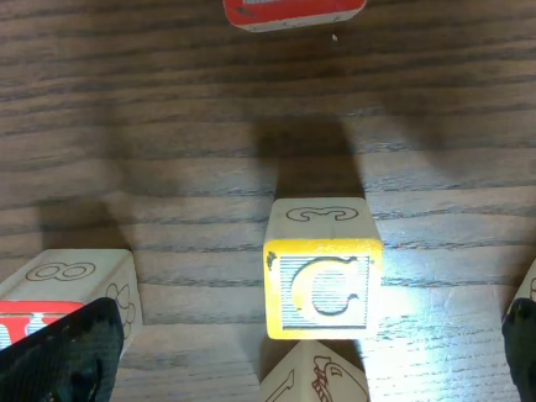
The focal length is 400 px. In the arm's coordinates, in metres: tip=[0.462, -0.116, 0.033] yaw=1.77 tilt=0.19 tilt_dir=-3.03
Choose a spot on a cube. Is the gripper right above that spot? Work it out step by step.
Cube: at (68, 278)
Where the gripper would land: (305, 304)
Error right in the image ≈ -0.068 m
Error up in the image ≈ 0.000 m
Image right, in the arm's axes = (cos(yaw), sin(yaw)) = (cos(1.77), sin(1.77)) = (-0.198, 0.980)
Image up, in the arm's axes = (-sin(yaw), cos(yaw)) = (-0.980, -0.198)
Move = error right × image right + error up × image up = -0.068 × (-0.198, 0.980) + 0.000 × (-0.980, -0.198) = (0.013, -0.067) m
New position = tip + move = (0.462, -0.116) + (0.013, -0.067) = (0.475, -0.183) m
Distance to move = √(0.013² + (-0.067)²) = 0.068 m
Lined up (within 0.02 m)? 0.068 ≥ 0.02, so no
